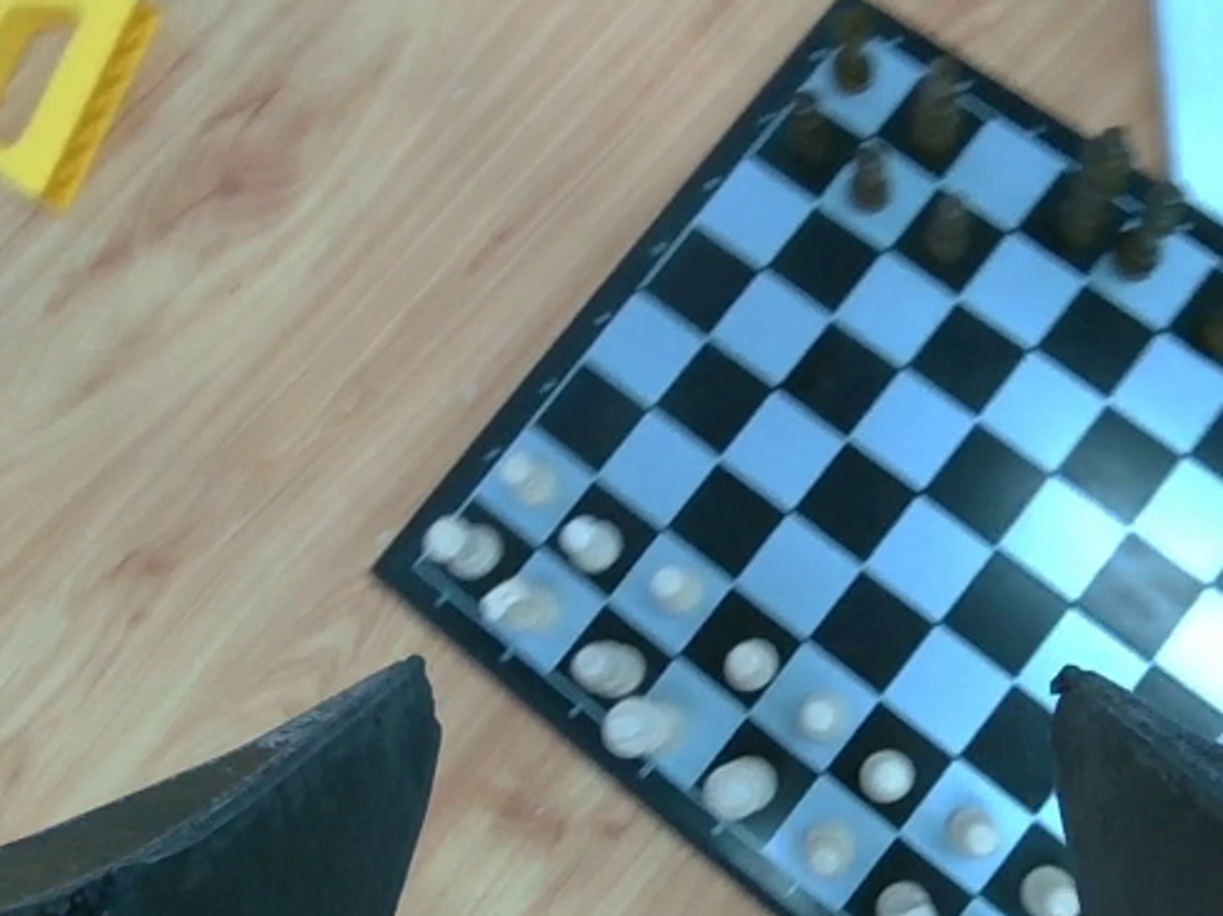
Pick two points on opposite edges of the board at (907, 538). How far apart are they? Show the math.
True size ≈ 24.6 cm
Opposite edges: (687, 839), (1109, 264)
Apparent size = √((1109 - 687)² + (839 - 264)²) = 713 px
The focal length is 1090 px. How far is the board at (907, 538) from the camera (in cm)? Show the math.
Distance = focal length × true size / apparent size = 1090 × 24.6 / 713 = 37.6 cm
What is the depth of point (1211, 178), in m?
0.393
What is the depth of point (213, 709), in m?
0.405
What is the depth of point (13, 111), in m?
0.453
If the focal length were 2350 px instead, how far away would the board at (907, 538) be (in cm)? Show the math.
Distance = focal length × true size / apparent size = 2350 × 24.6 / 713 = 81.1 cm
